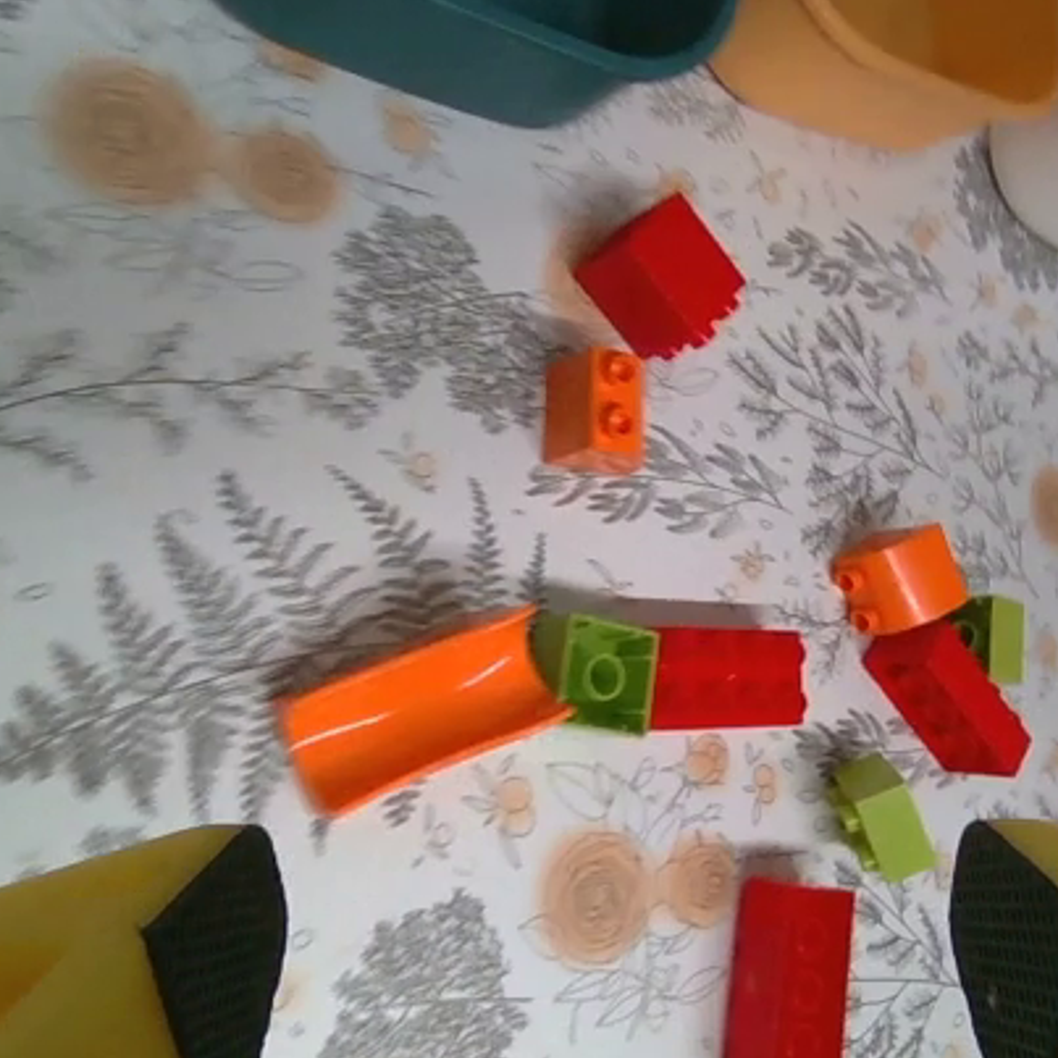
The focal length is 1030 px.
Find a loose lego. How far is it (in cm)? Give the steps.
Location: (725, 678)
Edge pixels: (728, 628), (728, 728)
Size in the image = 728 - 628 = 100 px
Physical size ≈ 3.1 cm
Depth = focal length × physical size / size in the image = 1030 × 3.1 / 100 = 31.9 cm
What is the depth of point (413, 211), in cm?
30.9
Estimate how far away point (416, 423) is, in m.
0.299
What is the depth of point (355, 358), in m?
0.292
